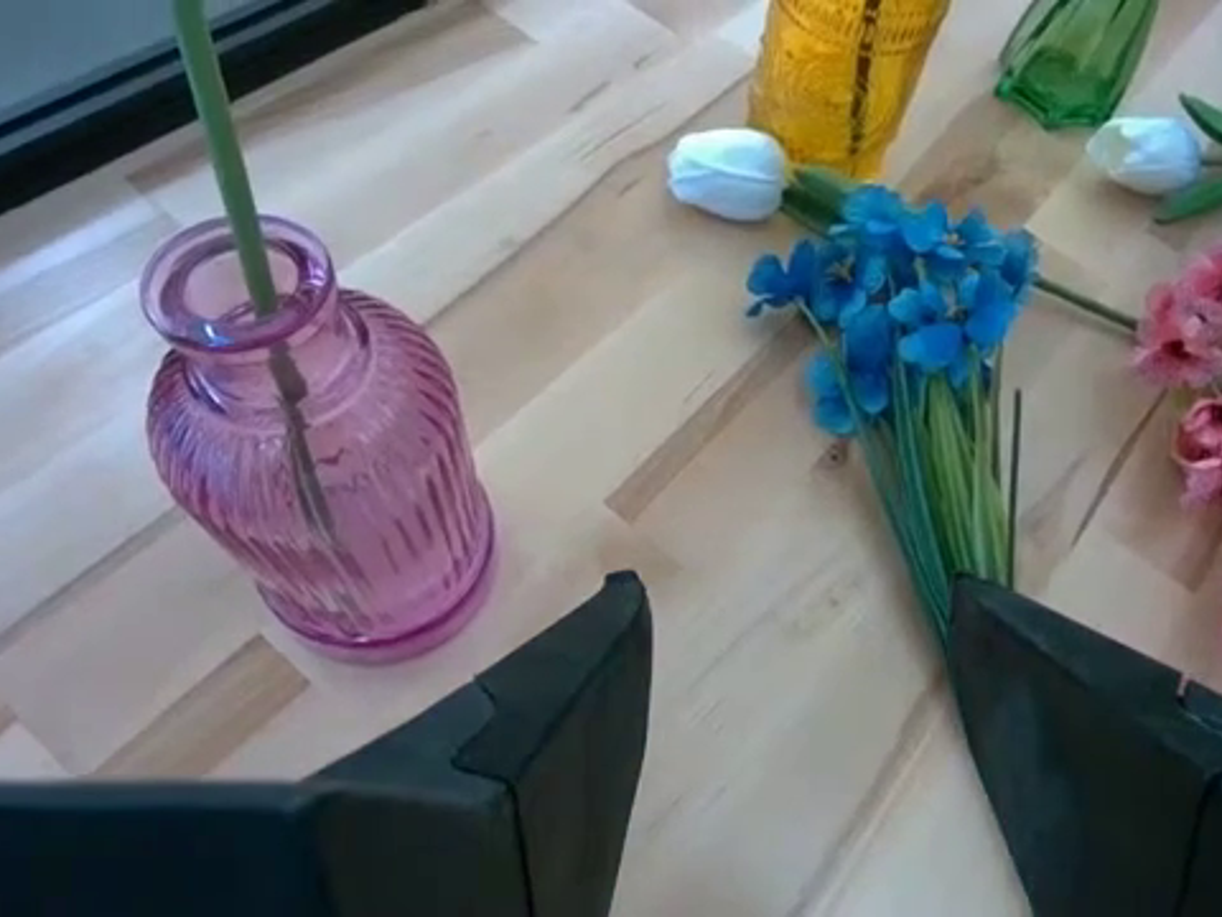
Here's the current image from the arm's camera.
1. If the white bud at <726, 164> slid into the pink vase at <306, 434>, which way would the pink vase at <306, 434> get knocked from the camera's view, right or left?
Left
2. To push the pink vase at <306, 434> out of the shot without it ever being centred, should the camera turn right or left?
Right
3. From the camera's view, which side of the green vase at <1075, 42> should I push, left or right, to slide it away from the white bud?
Left
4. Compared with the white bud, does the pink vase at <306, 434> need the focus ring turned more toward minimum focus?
Yes
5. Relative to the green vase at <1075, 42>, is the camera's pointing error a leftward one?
Yes
